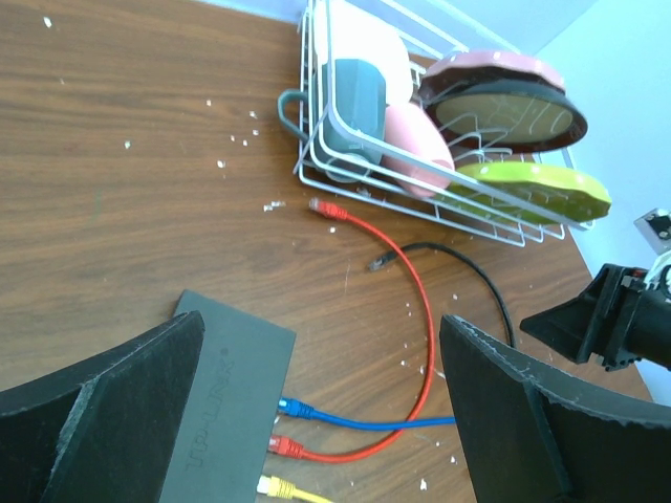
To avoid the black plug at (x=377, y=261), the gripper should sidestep left.
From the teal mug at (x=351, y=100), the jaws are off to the left as seen in the photo.
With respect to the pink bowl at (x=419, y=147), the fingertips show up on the left side of the frame.
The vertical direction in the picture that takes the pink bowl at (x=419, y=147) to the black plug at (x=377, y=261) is down.
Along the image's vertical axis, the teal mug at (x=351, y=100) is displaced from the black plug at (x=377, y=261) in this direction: up.
